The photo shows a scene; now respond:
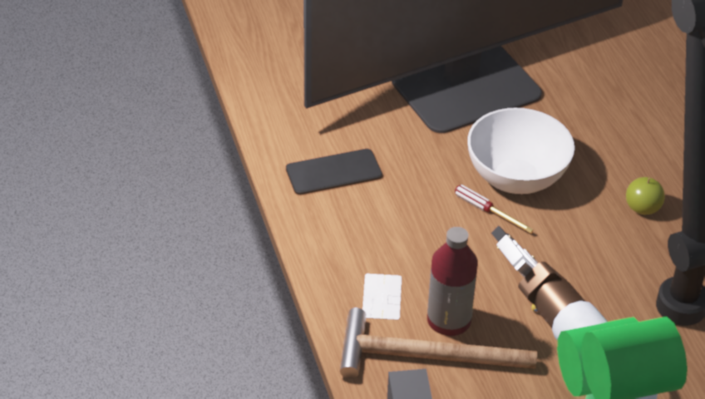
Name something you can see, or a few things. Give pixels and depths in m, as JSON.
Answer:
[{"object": "screwdriver", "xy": [485, 205], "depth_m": 2.335}, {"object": "hammer", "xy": [421, 349], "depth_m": 2.116}]

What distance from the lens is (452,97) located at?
2.526 meters

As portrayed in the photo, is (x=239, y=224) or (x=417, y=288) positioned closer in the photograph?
(x=417, y=288)

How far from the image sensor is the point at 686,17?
1.926 metres

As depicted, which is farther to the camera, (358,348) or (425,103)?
(425,103)

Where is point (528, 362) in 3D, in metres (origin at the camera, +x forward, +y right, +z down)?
(2.107, 0.248, 0.229)

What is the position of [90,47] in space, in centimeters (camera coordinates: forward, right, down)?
(367.0, -64.5, -37.3)

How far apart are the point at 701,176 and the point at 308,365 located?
1151 mm

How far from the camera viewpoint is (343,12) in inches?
90.46

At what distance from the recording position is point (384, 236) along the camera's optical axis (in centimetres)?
230.4

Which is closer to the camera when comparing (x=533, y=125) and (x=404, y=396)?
(x=404, y=396)

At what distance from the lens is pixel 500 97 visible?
2528mm

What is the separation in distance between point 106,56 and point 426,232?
5.144 ft

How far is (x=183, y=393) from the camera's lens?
9.572 ft

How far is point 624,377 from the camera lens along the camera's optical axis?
4.856 feet

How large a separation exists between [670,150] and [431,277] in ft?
1.862

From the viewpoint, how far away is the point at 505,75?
2570 millimetres

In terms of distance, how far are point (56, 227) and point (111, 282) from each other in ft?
0.684
